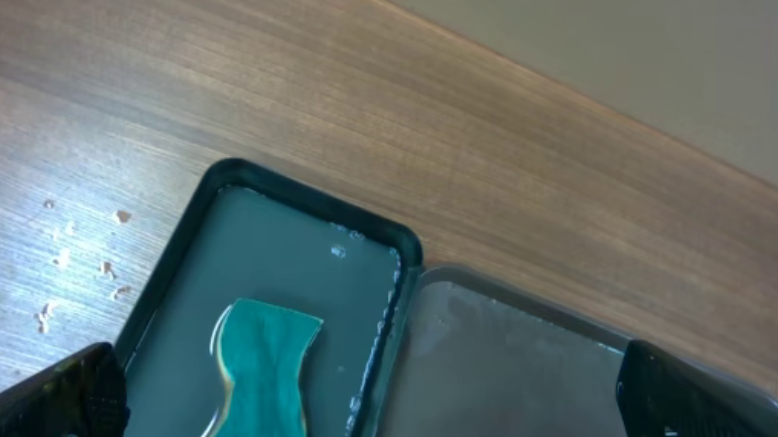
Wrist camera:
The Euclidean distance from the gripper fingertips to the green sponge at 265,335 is 28.8 centimetres.
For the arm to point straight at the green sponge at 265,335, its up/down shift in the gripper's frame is 18.1 centimetres down.
